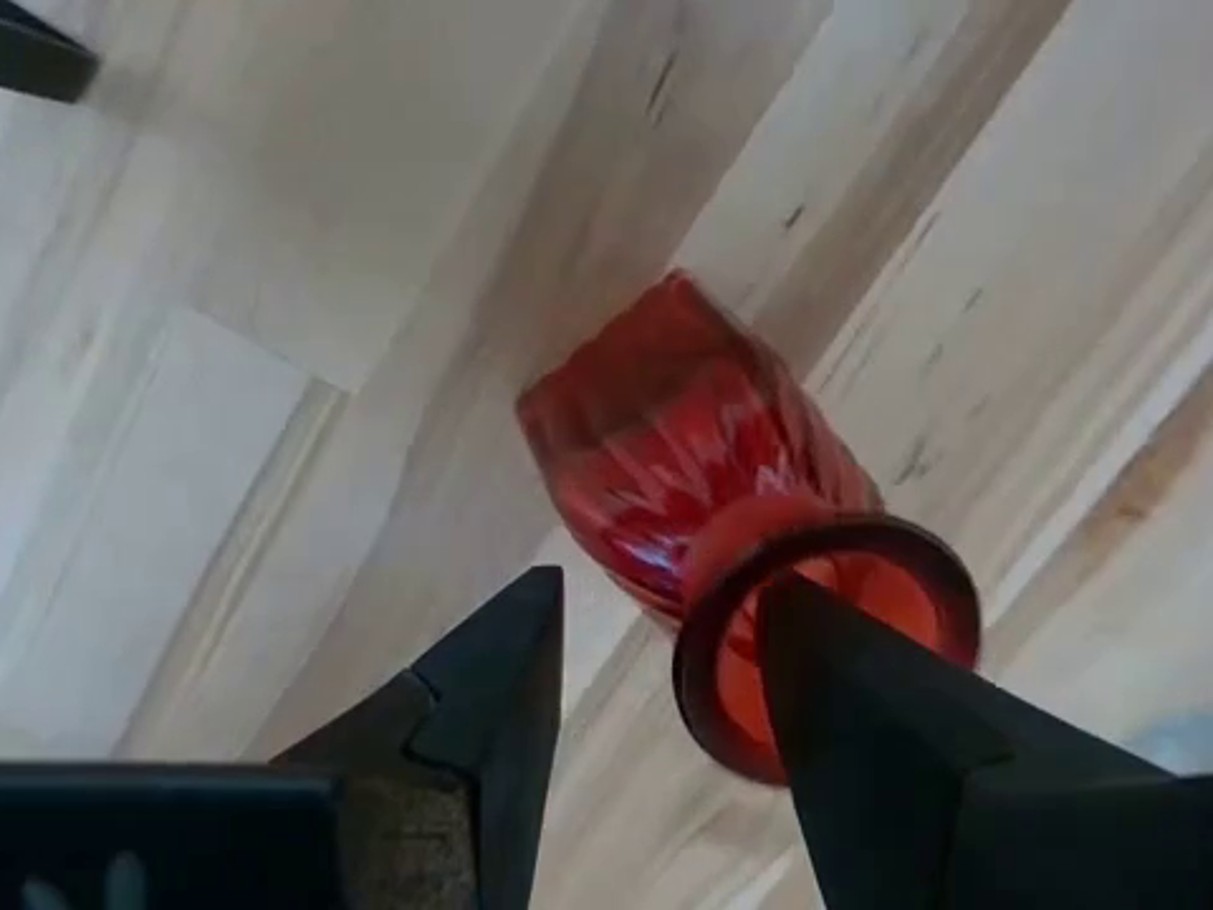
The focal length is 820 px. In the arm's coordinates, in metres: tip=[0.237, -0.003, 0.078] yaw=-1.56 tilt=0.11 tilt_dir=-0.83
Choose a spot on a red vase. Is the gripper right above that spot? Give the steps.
Red vase: pixel (711, 489)
Spot straight below the gripper: (672, 605)
Gap right in the picture ≈ 0.008 m
Gap up in the picture ≈ 0.011 m
Picture right, in the arm's axes = (cos(yaw), sin(yaw)) = (cos(-1.56), sin(-1.56)) = (0.011, -1.000)
Picture up, in the arm's axes = (-sin(yaw), cos(yaw)) = (1.000, 0.011)
Move = gap right * picture right + gap up * picture up = 0.008 * (0.011, -1.000) + 0.011 * (1.000, 0.011) = (0.011, -0.008) m
Goal = tip + move = (0.237, -0.003) + (0.011, -0.008) = (0.248, -0.011) m
Length of the move = sqrt(0.011^2 + (-0.008)^2) = 0.014 m
Lined up (within 0.02 m)? 0.014 < 0.02, so yes
